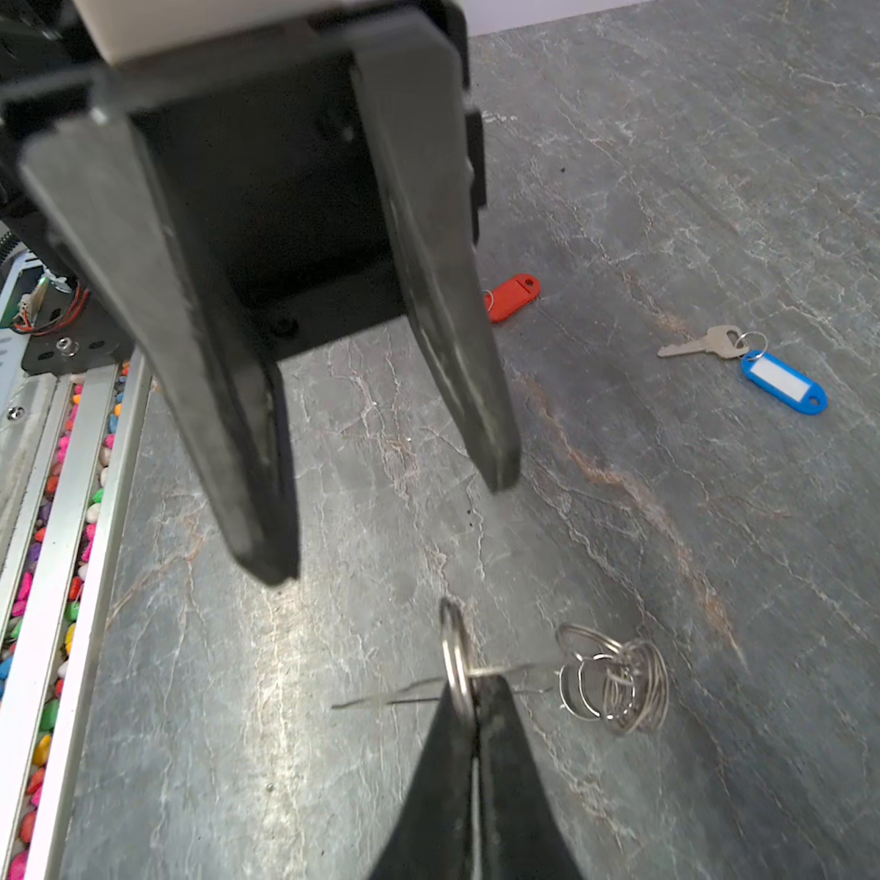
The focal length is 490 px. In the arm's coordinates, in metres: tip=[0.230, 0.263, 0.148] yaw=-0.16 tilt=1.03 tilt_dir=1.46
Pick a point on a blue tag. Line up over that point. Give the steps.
Blue tag: at (774, 377)
Spot straight below the gripper: (492, 731)
Offset right in the image ≈ 0.166 m
Offset up in the image ≈ 0.162 m
Image right, in the arm's axes = (cos(yaw), sin(yaw)) = (cos(-0.16), sin(-0.16)) = (0.987, -0.159)
Image up, in the arm's axes = (-sin(yaw), cos(yaw)) = (0.159, 0.987)
Move = offset right × image right + offset up × image up = 0.166 × (0.987, -0.159) + 0.162 × (0.159, 0.987) = (0.190, 0.134) m
Goal = tip + move = (0.230, 0.263) + (0.190, 0.134) = (0.420, 0.397) m
Distance to move = √(0.190² + 0.134²) = 0.232 m
Lined up before moving (within 0.02 m)? 0.232 ≥ 0.02, so no
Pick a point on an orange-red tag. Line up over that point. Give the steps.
Orange-red tag: at (520, 288)
Spot straight below the gripper: (492, 731)
Offset right in the image ≈ 0.027 m
Offset up in the image ≈ 0.242 m
Image right, in the arm's axes = (cos(yaw), sin(yaw)) = (cos(-0.16), sin(-0.16)) = (0.987, -0.159)
Image up, in the arm's axes = (-sin(yaw), cos(yaw)) = (0.159, 0.987)
Move = offset right × image right + offset up × image up = 0.027 × (0.987, -0.159) + 0.242 × (0.159, 0.987) = (0.065, 0.235) m
Goal = tip + move = (0.230, 0.263) + (0.065, 0.235) = (0.295, 0.498) m
Distance to move = √(0.065² + 0.235²) = 0.244 m
Lined up before moving (within 0.02 m)? 0.244 ≥ 0.02, so no
